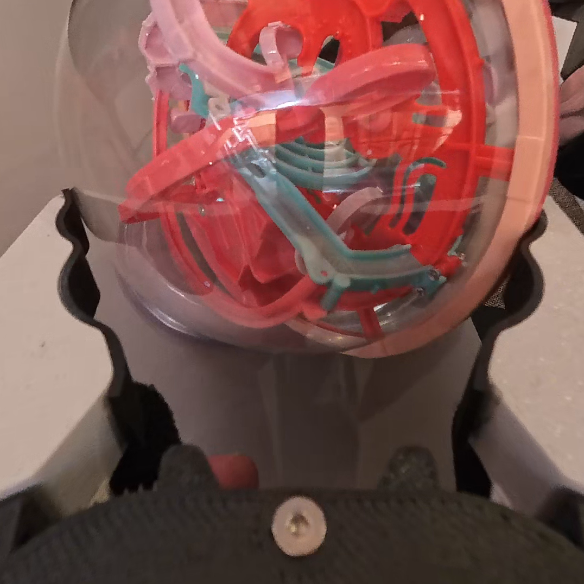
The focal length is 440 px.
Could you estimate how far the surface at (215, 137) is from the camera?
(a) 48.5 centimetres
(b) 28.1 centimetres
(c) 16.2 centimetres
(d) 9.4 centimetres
(d)
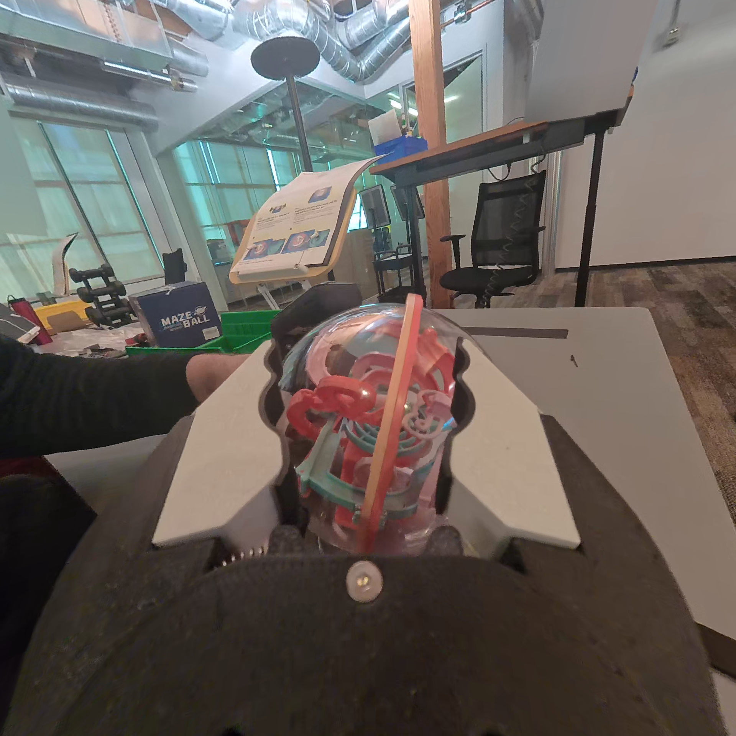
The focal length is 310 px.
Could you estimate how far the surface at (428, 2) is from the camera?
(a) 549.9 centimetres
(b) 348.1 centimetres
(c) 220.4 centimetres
(c)
